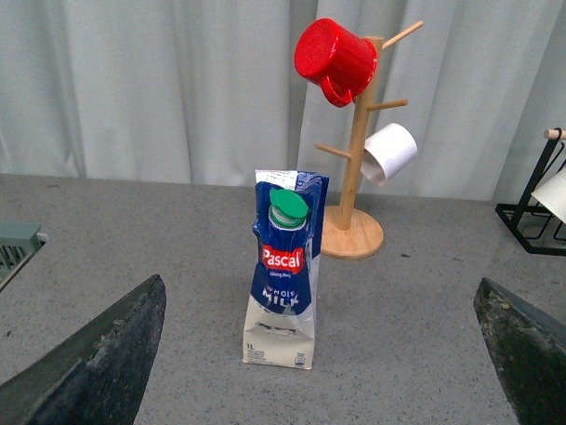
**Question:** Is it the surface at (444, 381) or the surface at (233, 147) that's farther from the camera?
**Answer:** surface at (233, 147)

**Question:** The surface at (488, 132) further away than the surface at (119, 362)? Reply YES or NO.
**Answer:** YES

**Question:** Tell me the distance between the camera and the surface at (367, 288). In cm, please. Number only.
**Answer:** 49.9

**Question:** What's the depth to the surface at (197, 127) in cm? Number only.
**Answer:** 67.1

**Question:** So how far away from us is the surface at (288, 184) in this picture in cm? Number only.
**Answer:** 31.6

